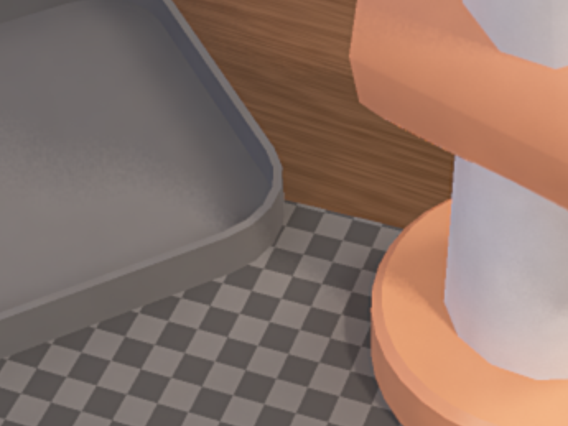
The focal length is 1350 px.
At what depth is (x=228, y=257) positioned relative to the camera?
0.591m

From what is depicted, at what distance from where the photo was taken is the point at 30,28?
2.369 ft

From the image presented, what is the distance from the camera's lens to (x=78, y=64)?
70.0cm

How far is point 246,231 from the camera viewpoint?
58.8cm

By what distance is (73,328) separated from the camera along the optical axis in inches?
22.74

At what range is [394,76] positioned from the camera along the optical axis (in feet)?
1.421

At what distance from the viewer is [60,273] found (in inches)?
23.59

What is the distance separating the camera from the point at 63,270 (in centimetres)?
60.0
